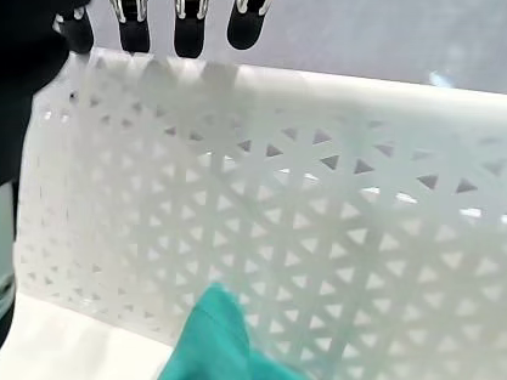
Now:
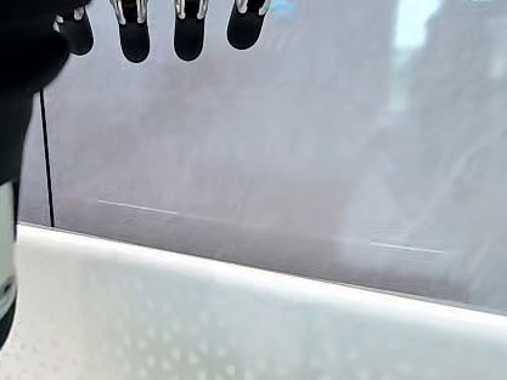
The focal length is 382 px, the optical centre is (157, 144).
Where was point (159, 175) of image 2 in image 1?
hidden
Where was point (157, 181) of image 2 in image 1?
hidden
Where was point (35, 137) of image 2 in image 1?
hidden
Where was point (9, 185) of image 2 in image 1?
on the gripper
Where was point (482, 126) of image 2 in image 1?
out of view
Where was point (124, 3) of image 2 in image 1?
on the gripper
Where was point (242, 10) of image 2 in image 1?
on the gripper
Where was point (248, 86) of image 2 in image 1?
out of view
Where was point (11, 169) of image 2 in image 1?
on the gripper
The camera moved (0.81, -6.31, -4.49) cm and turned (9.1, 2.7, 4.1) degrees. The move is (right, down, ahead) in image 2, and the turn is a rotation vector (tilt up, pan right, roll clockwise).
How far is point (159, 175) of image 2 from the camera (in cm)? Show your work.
In image 1: hidden, so can't triangulate
Depth: about 39.5 cm
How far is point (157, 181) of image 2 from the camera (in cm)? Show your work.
In image 1: hidden, so can't triangulate
Depth: about 39.7 cm
